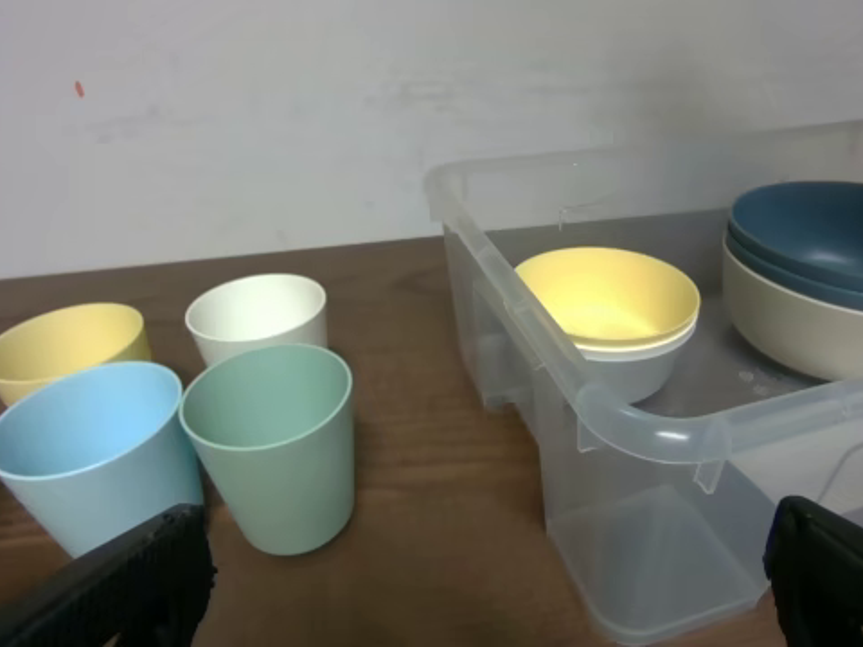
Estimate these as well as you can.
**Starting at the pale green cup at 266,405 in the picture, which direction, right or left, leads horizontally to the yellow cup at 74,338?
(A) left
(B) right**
(A) left

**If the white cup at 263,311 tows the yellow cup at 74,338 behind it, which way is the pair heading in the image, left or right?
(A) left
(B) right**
(B) right

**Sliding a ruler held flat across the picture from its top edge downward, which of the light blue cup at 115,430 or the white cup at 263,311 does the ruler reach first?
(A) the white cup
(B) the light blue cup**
(A) the white cup

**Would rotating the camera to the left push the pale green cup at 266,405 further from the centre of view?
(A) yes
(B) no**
(B) no

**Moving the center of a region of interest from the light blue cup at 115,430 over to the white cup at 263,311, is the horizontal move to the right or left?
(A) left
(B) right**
(B) right

